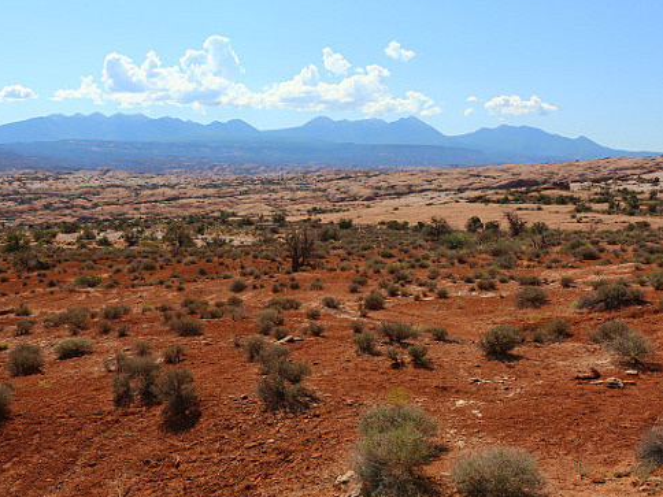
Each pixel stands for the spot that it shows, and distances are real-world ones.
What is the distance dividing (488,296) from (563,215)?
32934 mm

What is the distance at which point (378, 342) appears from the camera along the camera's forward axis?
12.1m

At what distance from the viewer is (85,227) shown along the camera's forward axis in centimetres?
4753

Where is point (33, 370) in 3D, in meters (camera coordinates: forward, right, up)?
(10.47, -7.46, -3.05)

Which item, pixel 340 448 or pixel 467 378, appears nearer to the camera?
pixel 340 448

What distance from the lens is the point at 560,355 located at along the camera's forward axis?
35.0 feet

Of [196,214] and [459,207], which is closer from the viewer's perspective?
[459,207]

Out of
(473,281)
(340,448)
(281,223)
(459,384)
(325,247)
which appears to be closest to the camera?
(340,448)

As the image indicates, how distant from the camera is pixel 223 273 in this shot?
79.1ft

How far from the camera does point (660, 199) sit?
5370 centimetres

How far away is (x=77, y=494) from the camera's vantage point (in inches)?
254

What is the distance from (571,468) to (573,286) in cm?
1324

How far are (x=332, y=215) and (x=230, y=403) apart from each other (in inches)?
2078

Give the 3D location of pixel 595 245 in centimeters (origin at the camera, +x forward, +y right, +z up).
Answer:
(2686, 1535, 17)

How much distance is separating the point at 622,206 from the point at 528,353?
4789cm

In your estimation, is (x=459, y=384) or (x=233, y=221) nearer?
(x=459, y=384)

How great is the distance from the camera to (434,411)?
8.16m

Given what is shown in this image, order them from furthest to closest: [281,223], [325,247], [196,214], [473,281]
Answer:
[196,214] > [281,223] > [325,247] > [473,281]

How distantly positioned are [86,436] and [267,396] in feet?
10.9

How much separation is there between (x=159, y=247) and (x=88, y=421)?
97.1ft

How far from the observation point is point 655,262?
2037 cm

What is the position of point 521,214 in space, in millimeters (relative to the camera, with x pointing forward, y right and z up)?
(47417, 19733, 3603)

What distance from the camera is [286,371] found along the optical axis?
927cm
